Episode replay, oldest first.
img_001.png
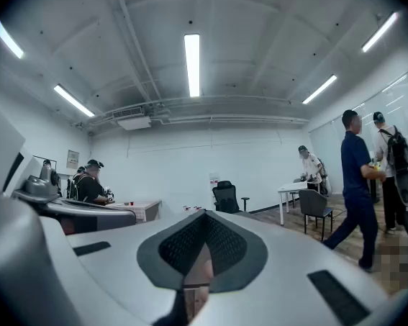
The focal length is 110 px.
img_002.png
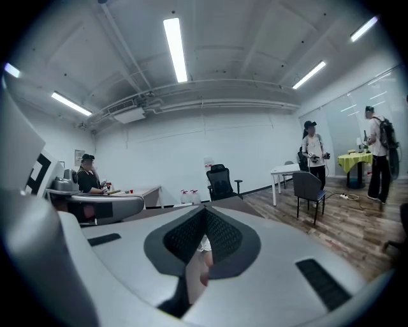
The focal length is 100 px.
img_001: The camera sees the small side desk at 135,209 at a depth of 1.96 metres.
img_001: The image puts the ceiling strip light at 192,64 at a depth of 1.34 metres.
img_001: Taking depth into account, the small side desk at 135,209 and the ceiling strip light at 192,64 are 2.86 metres apart.
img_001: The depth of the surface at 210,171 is 3.18 metres.
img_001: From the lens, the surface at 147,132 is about 3.41 metres away.
